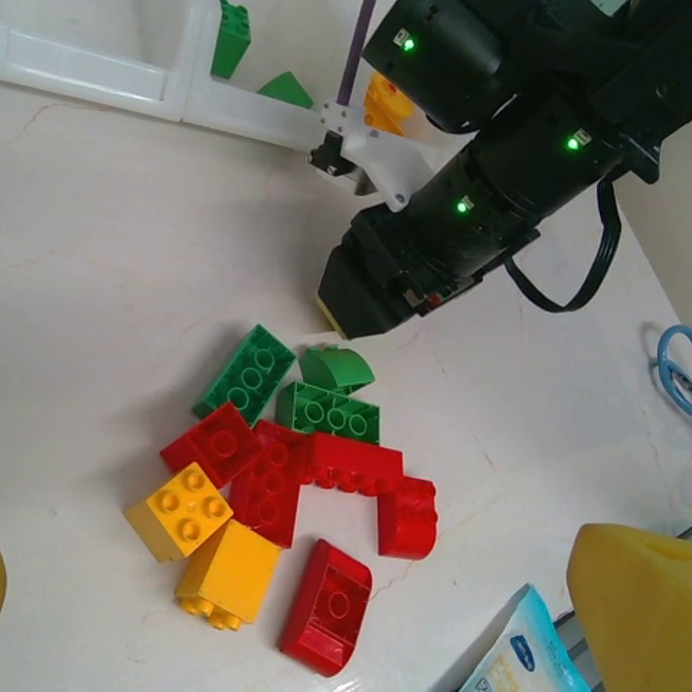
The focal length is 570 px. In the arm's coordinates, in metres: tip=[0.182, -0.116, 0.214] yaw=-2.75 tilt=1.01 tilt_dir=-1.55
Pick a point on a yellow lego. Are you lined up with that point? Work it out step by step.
Yellow lego: pixel (185, 511)
Spot straight below the gripper: (58, 601)
Error right in the image ≈ 0.043 m
Error up in the image ≈ 0.038 m
Image right, in the arm's axes = (cos(yaw), sin(yaw)) = (cos(-2.75), sin(-2.75)) = (-0.924, -0.382)
Image up, in the arm's axes = (-sin(yaw), cos(yaw)) = (0.382, -0.924)
Move = error right × image right + error up × image up = 0.043 × (-0.924, -0.382) + 0.038 × (0.382, -0.924) = (-0.025, -0.052) m
Goal = tip + move = (0.182, -0.116) + (-0.025, -0.052) = (0.157, -0.168) m
Length of the move = √((-0.025)² + (-0.052)²) = 0.058 m
Lined up (within 0.02 m)? 0.058 ≥ 0.02, so no
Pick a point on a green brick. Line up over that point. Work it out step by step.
Green brick: pixel (234, 39)
Spot straight below the gripper: (58, 601)
Error right in the image ≈ 0.054 m
Error up in the image ≈ 0.365 m
Image right, in the arm's axes = (cos(yaw), sin(yaw)) = (cos(-2.75), sin(-2.75)) = (-0.924, -0.382)
Image up, in the arm's axes = (-sin(yaw), cos(yaw)) = (0.382, -0.924)
Move = error right × image right + error up × image up = 0.054 × (-0.924, -0.382) + 0.365 × (0.382, -0.924) = (0.090, -0.358) m
Goal = tip + move = (0.182, -0.116) + (0.090, -0.358) = (0.272, -0.474) m
Length of the move = √(0.090² + (-0.358)²) = 0.369 m
Already lined up (within 0.02 m)? 0.369 ≥ 0.02, so no
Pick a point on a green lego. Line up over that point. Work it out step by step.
Green lego: pixel (250, 381)
Spot straight below the gripper: (58, 601)
Error right in the image ≈ 0.085 m
Error up in the image ≈ 0.117 m
Image right, in the arm's axes = (cos(yaw), sin(yaw)) = (cos(-2.75), sin(-2.75)) = (-0.924, -0.382)
Image up, in the arm's axes = (-sin(yaw), cos(yaw)) = (0.382, -0.924)
Move = error right × image right + error up × image up = 0.085 × (-0.924, -0.382) + 0.117 × (0.382, -0.924) = (-0.034, -0.141) m
Goal = tip + move = (0.182, -0.116) + (-0.034, -0.141) = (0.148, -0.257) m
Length of the move = √((-0.034)² + (-0.141)²) = 0.145 m
Already lined up (within 0.02 m)? 0.145 ≥ 0.02, so no
